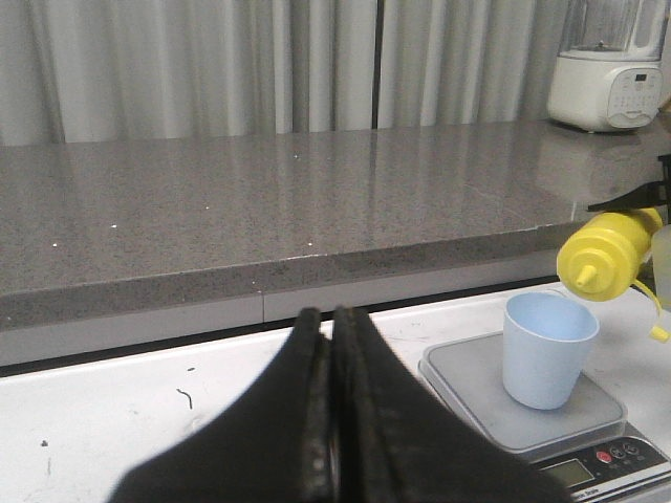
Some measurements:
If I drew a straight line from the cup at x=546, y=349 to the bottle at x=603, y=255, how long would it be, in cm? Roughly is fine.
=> 10
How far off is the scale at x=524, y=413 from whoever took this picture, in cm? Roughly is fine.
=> 45
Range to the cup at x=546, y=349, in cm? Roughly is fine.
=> 42
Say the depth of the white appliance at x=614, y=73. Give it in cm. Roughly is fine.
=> 114
